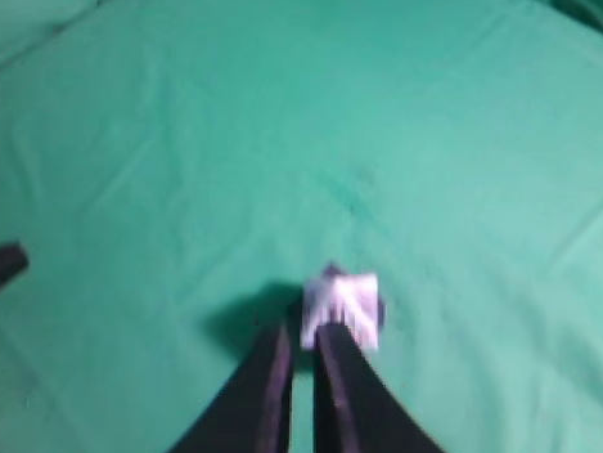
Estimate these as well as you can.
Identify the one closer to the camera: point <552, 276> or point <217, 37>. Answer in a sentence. Of the two, point <552, 276> and point <217, 37>, the one nearest the camera is point <552, 276>.
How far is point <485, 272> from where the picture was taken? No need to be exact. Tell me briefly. The distance between the lens and point <485, 272> is 53 centimetres.
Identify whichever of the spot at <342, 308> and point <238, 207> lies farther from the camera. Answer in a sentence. Of the spot at <342, 308> and point <238, 207>, the one farther from the camera is point <238, 207>.
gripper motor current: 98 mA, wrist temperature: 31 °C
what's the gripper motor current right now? 98 mA
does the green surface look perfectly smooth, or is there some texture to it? it isn't perfectly smooth, it has soft creases and wrinkles like cloth.
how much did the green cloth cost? i can't tell the price of the cloth from a photo.
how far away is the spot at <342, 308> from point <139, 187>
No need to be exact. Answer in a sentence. In the real scene, point <139, 187> and the spot at <342, 308> are separated by 24 centimetres, point to point.
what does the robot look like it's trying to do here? reaching for a small object
